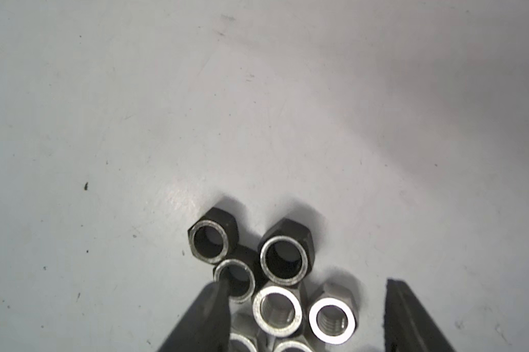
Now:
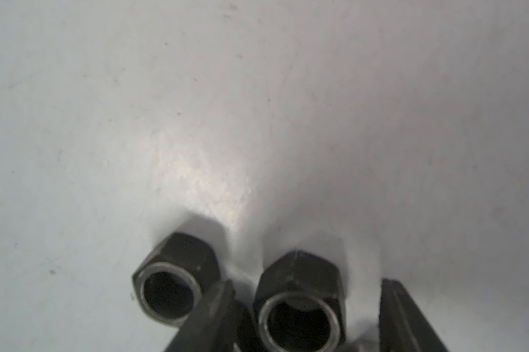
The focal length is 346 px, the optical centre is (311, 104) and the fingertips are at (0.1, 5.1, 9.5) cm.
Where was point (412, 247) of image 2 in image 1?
[354, 217]
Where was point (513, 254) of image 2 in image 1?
[414, 221]
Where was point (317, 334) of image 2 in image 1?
[295, 265]
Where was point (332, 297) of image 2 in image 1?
[303, 240]
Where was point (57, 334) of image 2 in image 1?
[132, 281]
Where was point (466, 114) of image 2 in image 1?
[379, 134]
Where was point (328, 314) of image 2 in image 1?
[301, 251]
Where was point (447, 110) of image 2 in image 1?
[368, 132]
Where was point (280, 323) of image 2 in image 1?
[273, 258]
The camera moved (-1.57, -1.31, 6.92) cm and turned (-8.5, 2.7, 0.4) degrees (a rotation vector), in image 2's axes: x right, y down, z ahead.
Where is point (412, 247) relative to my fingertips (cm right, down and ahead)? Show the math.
Match in image 1: (354, 217)
Lens distortion: small
Corrected for the turn = (354, 217) rotated by (8.5, -2.7, -0.4) degrees = (337, 162)
Disparity in y = 162 - 247 = -85 px
Pixels from centre = 162 - 104 = 58 px
Depth = (focal length · move down - pixels from centre · move ahead) / disparity = (346 · (-1.31) - 58 · 6.92) / (-85) = (-453.26 - 401.36) / (-85) = -854.62 / (-85) = 10.1 cm
Right of the camera ≈ 2.9 cm
Down from the camera ≈ 3.9 cm
Offset = (right, down, depth) - fingertips = (2.9, 3.9, 10.1) - (0.1, 5.1, 9.5) = (2.8, -1.2, 0.6) cm
Would the fingertips close on that exact spot? maybe
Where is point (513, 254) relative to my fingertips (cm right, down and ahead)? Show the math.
Match in image 1: (414, 221)
Lens distortion: small
Corrected for the turn = (414, 221) rotated by (8.5, -2.7, -0.4) degrees = (394, 164)
Disparity in x = 394 - 513 = -119 px
Pixels from centre = 394 - 311 = 83 px
Depth = (focal length · move right - pixels from centre · move ahead) / disparity = (346 · (-1.57) - 83 · 6.92) / (-119) = (-543.22 - 574.36) / (-119) = -1117.58 / (-119) = 9.4 cm
Right of the camera ≈ 5.5 cm
Down from the camera ≈ 3.8 cm
Offset = (right, down, depth) - fingertips = (5.5, 3.8, 9.4) - (0.1, 5.1, 9.5) = (5.4, -1.3, -0.1) cm
Would the fingertips close on that exact spot? no
